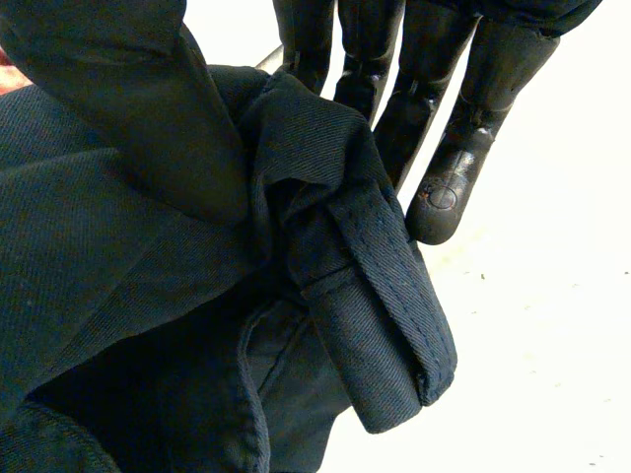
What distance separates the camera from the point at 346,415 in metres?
0.607

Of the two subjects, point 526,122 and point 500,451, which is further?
point 526,122

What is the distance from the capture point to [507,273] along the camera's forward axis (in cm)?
58.6

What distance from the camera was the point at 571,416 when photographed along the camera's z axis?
1.677 feet

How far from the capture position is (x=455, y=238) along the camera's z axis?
0.627 metres

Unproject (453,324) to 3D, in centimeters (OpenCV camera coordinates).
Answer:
(21.6, 14.0, 59.4)

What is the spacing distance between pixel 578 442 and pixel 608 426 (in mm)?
43

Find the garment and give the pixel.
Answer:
[385,297]

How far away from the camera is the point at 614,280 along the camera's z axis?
0.536 metres

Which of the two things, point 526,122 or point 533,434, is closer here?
point 533,434

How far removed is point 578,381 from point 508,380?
8.6 cm

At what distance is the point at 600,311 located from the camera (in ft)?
1.746

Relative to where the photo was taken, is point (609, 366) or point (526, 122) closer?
point (609, 366)

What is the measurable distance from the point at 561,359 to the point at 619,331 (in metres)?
0.082

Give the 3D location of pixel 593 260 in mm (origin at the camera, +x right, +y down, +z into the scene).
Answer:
(403, 39, 552)

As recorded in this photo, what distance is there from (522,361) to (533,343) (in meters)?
0.031

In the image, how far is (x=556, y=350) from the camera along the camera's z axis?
538mm

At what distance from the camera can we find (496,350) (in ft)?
1.847
